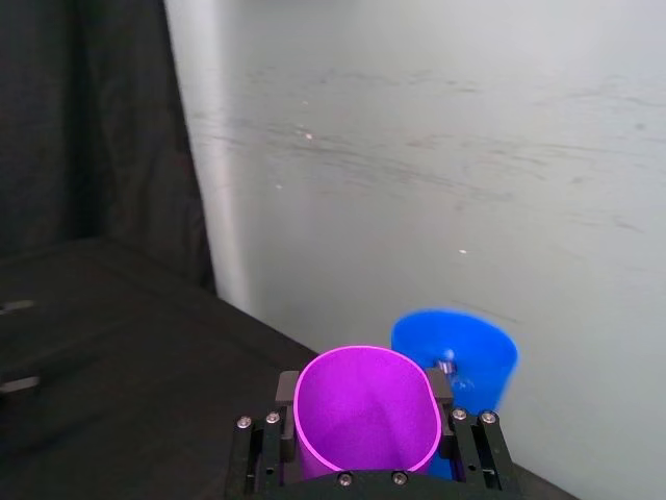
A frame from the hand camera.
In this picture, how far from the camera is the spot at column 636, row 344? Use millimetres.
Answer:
About 526 millimetres.
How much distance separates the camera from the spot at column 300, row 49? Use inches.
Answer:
About 27.9 inches from the camera.
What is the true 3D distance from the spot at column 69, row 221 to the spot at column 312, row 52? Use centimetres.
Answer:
That's roughly 53.1 centimetres.
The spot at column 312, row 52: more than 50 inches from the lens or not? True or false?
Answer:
False.
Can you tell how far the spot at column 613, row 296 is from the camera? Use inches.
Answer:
Looks like 20.6 inches.
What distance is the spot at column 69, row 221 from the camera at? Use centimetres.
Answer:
Approximately 74.1 centimetres.
